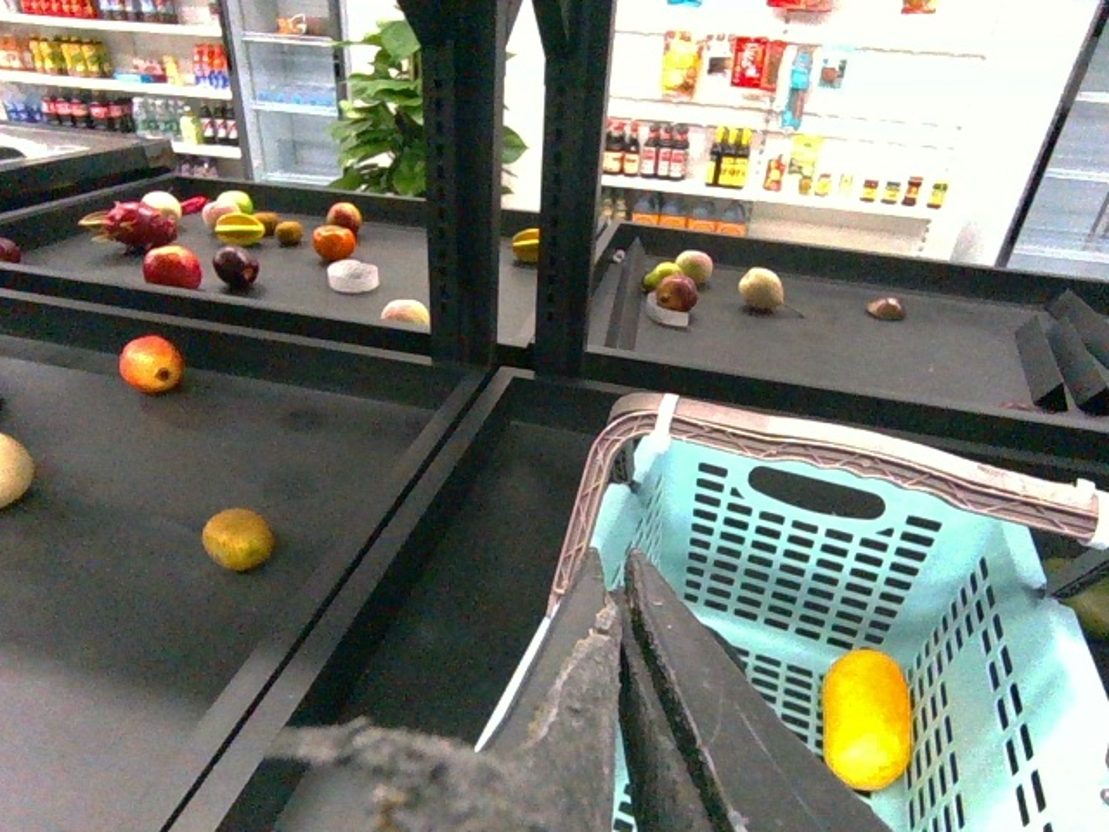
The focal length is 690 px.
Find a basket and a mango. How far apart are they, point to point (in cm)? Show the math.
Basket: pixel (971, 574), depth ≈ 51.4 cm
Mango: pixel (865, 715), depth ≈ 50.9 cm
Offset across the image ≈ 13.1 cm
Depth offset = 51.4 - 50.9 = 0.5 cm
Distance = √(offset across the image² + depth offset²) = √(13.1² + 0.5²) = 13.1 cm
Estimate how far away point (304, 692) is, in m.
0.492
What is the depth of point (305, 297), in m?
1.294
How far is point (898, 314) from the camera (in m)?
1.385
